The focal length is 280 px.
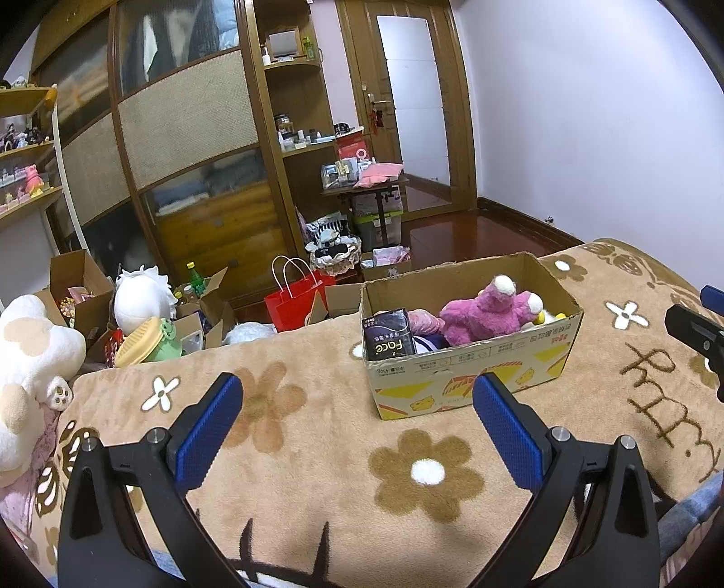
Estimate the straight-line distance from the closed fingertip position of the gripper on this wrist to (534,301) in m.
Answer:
0.188

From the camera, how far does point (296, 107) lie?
1169 mm

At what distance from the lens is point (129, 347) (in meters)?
0.560

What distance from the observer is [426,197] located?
2.046m

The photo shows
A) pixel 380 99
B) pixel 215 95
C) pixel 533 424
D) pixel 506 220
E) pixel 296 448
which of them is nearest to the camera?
pixel 533 424

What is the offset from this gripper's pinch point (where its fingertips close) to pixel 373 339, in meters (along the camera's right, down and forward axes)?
(0.015, 0.009, 0.144)

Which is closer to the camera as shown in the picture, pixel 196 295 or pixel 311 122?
pixel 196 295

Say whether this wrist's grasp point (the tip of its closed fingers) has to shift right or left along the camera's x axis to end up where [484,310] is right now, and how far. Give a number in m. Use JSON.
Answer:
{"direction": "right", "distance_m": 0.117}

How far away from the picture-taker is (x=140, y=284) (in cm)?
67.7

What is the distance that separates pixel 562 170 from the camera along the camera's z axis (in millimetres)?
1198

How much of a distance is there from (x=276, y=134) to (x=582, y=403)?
1.286m

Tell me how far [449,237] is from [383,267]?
0.750 meters

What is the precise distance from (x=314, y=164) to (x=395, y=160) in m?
0.720

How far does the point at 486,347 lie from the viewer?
236mm

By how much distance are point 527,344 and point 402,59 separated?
2.075m

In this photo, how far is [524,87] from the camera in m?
1.149

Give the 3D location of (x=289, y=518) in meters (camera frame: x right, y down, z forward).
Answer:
(-0.071, 0.228, 0.212)

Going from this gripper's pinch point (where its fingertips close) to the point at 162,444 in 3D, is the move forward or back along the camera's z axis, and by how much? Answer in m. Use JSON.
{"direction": "back", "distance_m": 0.074}

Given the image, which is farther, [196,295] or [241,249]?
[241,249]

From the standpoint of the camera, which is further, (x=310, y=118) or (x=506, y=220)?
(x=506, y=220)

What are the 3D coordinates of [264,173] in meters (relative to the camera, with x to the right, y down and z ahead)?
(-0.434, -0.569, 1.159)

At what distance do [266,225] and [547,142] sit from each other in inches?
67.18

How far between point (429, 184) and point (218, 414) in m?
2.199

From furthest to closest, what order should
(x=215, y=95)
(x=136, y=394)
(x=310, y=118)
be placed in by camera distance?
(x=310, y=118), (x=215, y=95), (x=136, y=394)

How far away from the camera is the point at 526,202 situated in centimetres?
161.7

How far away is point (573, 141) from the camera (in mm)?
1021

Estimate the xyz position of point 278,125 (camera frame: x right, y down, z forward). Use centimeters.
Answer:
(-38.9, -83.5, 114.5)
